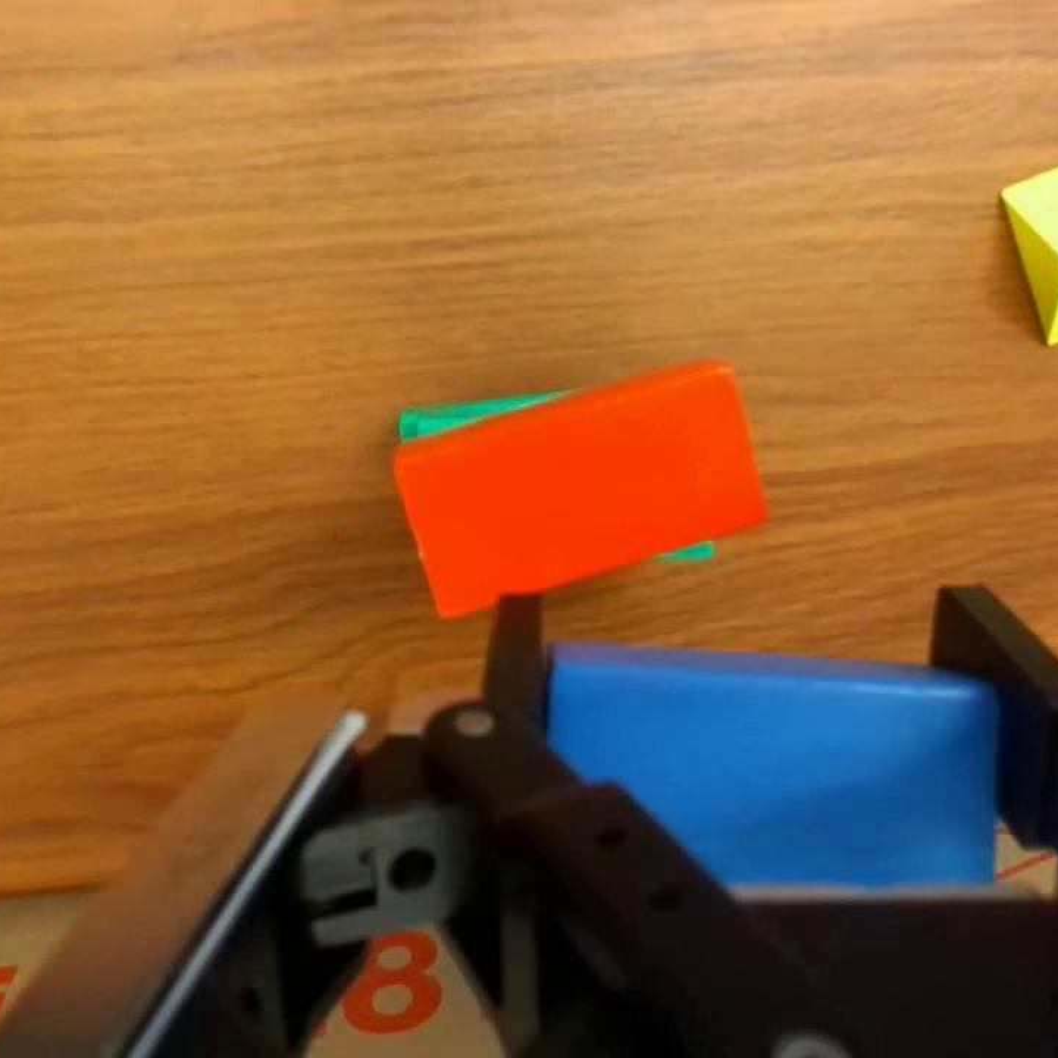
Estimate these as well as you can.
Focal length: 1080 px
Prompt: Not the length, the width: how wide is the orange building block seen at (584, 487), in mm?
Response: 31 millimeters

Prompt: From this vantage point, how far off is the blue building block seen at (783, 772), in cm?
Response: 14.1 centimeters

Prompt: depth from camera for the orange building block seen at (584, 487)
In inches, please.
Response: 7.2 inches

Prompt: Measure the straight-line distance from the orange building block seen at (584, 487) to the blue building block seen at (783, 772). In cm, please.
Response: 6.3 centimeters

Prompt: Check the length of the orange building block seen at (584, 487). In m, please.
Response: 0.060 meters

